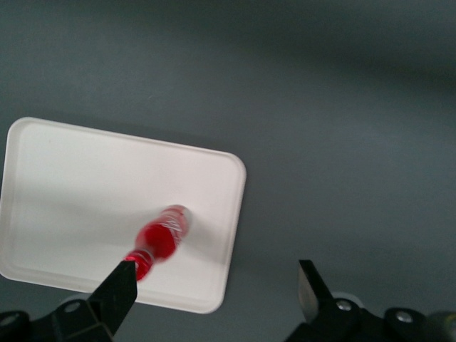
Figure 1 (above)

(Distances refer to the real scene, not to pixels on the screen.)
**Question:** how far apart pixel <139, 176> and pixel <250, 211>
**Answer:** 7.3 inches

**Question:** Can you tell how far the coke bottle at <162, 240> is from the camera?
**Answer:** 12.5 inches

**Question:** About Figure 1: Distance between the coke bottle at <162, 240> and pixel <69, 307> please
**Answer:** 8.8 inches

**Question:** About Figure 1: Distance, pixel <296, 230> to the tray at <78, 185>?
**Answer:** 14.1 inches

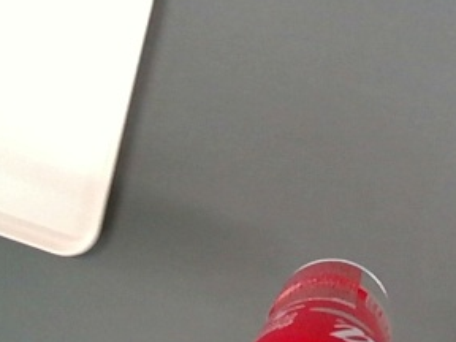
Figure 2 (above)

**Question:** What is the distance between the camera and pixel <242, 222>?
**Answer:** 21.5 inches

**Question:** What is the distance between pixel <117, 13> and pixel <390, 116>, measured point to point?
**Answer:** 9.3 inches

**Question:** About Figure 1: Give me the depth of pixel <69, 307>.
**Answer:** 3.8 inches

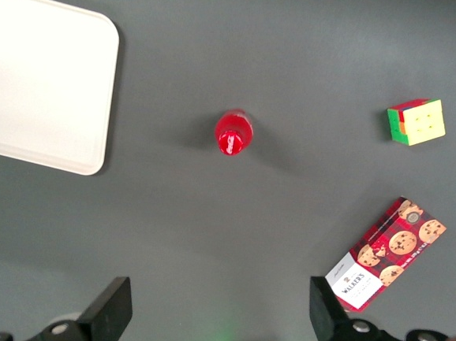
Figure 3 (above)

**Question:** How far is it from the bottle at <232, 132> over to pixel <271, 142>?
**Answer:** 7.6 inches

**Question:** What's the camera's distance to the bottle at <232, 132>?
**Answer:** 13.8 inches

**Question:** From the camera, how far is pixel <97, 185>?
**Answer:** 22.1 inches

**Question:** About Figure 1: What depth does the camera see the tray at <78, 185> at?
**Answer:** 17.2 inches

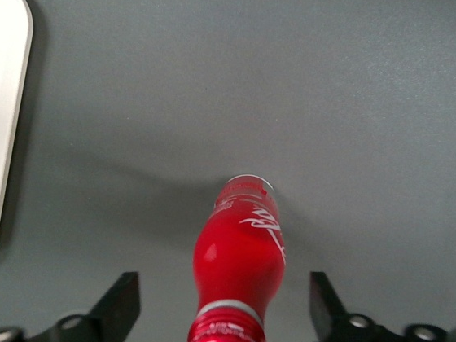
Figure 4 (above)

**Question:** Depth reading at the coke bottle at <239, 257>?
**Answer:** 5.6 inches

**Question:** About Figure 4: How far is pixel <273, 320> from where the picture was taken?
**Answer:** 12.2 inches

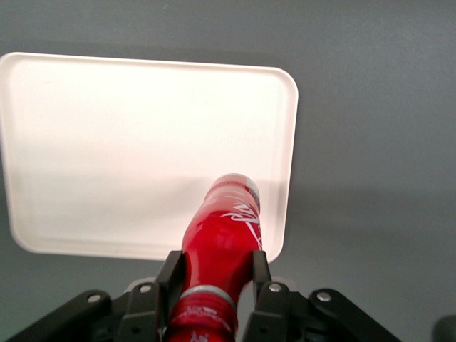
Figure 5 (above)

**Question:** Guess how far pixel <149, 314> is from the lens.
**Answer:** 3.5 inches

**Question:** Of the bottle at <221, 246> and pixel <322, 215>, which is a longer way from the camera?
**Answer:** Pixel <322, 215>

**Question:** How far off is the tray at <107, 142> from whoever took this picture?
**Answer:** 14.6 inches

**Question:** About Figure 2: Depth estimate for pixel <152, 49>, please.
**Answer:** 21.1 inches

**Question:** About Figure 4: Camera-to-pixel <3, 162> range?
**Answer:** 11.5 inches

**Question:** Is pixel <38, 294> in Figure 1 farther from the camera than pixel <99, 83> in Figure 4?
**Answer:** Yes

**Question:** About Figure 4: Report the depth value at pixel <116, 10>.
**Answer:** 10.3 inches

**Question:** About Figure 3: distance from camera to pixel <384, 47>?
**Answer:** 19.1 inches

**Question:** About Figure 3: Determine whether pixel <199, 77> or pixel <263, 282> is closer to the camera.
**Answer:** Pixel <199, 77>

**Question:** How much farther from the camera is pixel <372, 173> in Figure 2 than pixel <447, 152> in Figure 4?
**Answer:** 9.9 inches

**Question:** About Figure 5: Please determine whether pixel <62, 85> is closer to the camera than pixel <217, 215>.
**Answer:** No

